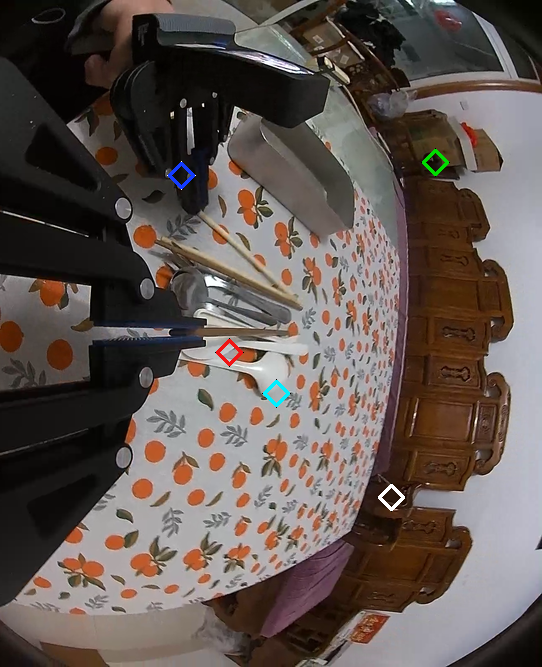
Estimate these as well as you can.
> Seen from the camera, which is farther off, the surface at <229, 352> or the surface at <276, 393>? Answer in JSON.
{"result": "surface at <276, 393>"}
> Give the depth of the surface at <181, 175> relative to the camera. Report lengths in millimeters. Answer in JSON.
{"result_mm": 158}
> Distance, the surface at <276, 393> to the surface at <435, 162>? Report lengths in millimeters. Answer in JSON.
{"result_mm": 1992}
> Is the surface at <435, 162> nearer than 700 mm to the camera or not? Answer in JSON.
{"result": false}
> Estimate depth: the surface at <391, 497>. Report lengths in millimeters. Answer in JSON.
{"result_mm": 671}
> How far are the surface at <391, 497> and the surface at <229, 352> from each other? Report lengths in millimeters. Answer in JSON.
{"result_mm": 852}
